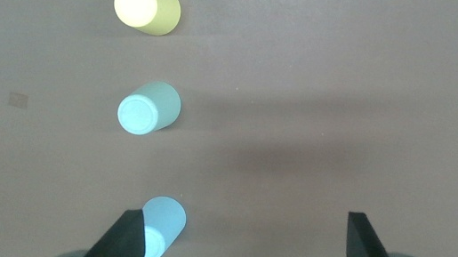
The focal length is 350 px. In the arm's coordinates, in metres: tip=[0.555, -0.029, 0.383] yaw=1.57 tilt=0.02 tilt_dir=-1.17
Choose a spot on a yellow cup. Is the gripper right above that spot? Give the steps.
Yellow cup: at (148, 8)
Where the gripper would land: (267, 102)
Offset right in the image ≈ -0.150 m
Offset up in the image ≈ 0.138 m
Image right, in the arm's axes = (cos(yaw), sin(yaw)) = (cos(1.57), sin(1.57)) = (0.001, 1.000)
Image up, in the arm's axes = (-sin(yaw), cos(yaw)) = (-1.000, 0.001)
Move = offset right × image right + offset up × image up = -0.150 × (0.001, 1.000) + 0.138 × (-1.000, 0.001) = (-0.138, -0.150) m
Goal = tip + move = (0.555, -0.029) + (-0.138, -0.150) = (0.417, -0.179) m
Distance to move = √((-0.138)² + (-0.150)²) = 0.204 m
Lined up (within 0.02 m)? 0.204 ≥ 0.02, so no
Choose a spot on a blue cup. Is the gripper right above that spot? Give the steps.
Blue cup: at (150, 108)
Where the gripper would land: (267, 102)
Offset right in the image ≈ -0.156 m
Offset up in the image ≈ 0.006 m
Image right, in the arm's axes = (cos(yaw), sin(yaw)) = (cos(1.57), sin(1.57)) = (0.001, 1.000)
Image up, in the arm's axes = (-sin(yaw), cos(yaw)) = (-1.000, 0.001)
Move = offset right × image right + offset up × image up = -0.156 × (0.001, 1.000) + 0.006 × (-1.000, 0.001) = (-0.006, -0.156) m
Goal = tip + move = (0.555, -0.029) + (-0.006, -0.156) = (0.549, -0.185) m
Distance to move = √((-0.006)² + (-0.156)²) = 0.156 m
Lined up (within 0.02 m)? 0.156 ≥ 0.02, so no
